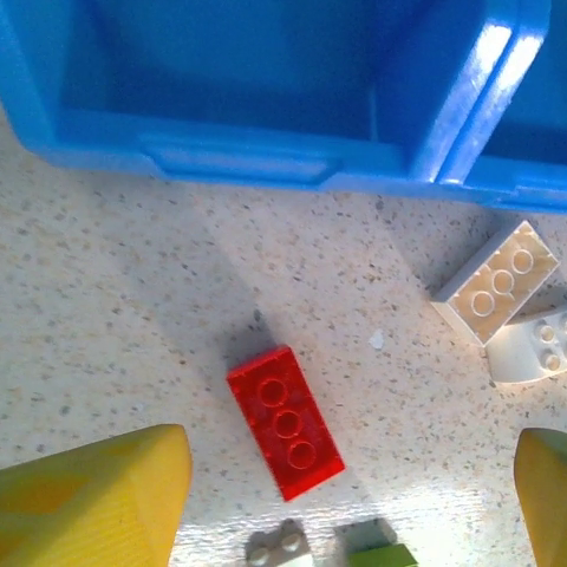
Tapping the white four-stud brick near <540, 345> on its right side as the camera sees it: will that move the white four-stud brick near <540, 345> away from the flat red three-stud brick near <287, 421>?
no
If the white four-stud brick near <540, 345> were knocked straight sideways toward the closer of the photo's left and right edges, which edge would it head for, right or left?
right
Would 'it's to the right of the flat red three-stud brick near <287, 421>' be a correct hint for locating the cream three-stud brick near <499, 285> in this photo?
yes
